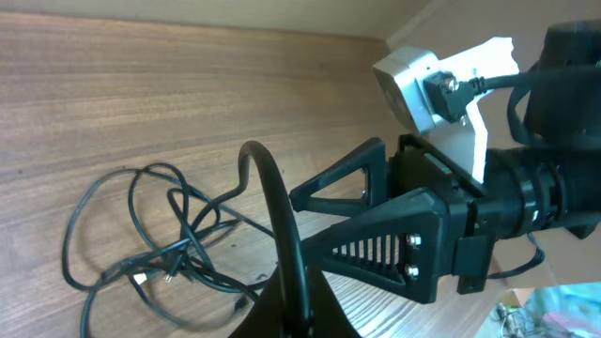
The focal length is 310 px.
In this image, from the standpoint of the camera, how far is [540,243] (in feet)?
2.461

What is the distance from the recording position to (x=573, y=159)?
179 mm

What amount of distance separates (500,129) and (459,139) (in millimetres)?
726

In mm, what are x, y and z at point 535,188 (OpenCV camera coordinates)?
(136, 11, 175)

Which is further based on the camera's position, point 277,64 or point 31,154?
point 277,64

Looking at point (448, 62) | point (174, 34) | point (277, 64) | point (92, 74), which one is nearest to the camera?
point (448, 62)

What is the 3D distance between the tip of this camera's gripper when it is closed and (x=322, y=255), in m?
0.076

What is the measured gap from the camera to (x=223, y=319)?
40.4cm

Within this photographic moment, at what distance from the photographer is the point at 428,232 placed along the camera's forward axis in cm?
15.3

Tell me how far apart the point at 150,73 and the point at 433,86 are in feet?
1.505

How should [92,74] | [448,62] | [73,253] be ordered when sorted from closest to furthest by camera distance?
1. [448,62]
2. [73,253]
3. [92,74]

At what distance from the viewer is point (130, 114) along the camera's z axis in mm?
435

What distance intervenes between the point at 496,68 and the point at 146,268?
408mm

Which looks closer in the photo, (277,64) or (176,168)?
(176,168)

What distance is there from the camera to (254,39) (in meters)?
0.625

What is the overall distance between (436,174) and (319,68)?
0.593 m

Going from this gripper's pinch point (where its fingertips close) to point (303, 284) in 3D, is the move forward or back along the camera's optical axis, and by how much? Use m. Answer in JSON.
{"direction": "back", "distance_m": 0.025}

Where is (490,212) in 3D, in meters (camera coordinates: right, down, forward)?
(0.098, 0.022, 0.157)

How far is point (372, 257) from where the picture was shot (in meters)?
0.176

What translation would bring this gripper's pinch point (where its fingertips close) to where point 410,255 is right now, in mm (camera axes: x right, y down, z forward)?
(60, 13, 69)

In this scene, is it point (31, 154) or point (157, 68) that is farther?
point (157, 68)

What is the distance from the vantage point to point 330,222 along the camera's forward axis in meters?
0.563

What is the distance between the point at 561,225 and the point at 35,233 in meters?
0.477

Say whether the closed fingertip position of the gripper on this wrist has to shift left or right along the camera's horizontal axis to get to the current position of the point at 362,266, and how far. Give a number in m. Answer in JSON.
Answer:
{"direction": "right", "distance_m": 0.035}

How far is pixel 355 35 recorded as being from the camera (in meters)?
0.835

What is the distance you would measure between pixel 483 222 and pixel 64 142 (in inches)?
17.87

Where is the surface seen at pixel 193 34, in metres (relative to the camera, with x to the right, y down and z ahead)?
(-0.194, -0.245, 0.546)
